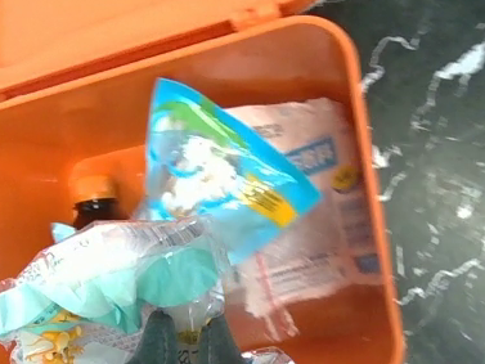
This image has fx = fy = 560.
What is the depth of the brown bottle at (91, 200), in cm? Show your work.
Real span ~ 2.7 cm
Opposite edges: (74, 204), (116, 195)
Span in the image = sqrt((116 - 74)**2 + (204 - 195)**2) = 43 px
Distance from the camera = focal length * real span / span in the image = 560 * 2.7 / 43 = 35.2 cm
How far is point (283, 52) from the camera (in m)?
0.249
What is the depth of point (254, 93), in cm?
30.3
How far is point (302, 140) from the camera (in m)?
0.311
